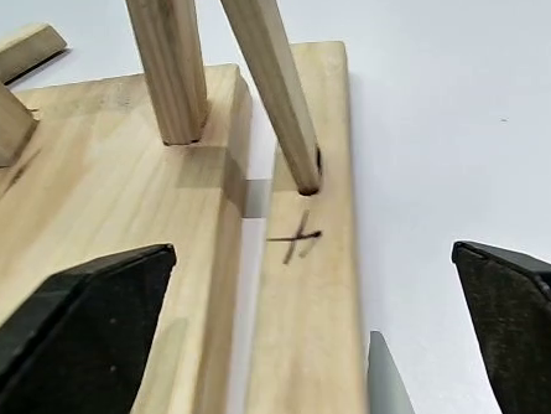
Give me the depth of the surface at 466,211. In millimeters, please. Number only.
162
Depth estimate for the surface at 36,175, please. In millimeters, please. Number only.
200
i need the depth for the surface at 310,265
In millimeters, please. Number only.
134
Find the distance between the surface at 401,196 and the camera. In millimeters, please. Number only.
173
Say the depth of the surface at 206,134. In millimeters, please. Number only.
196
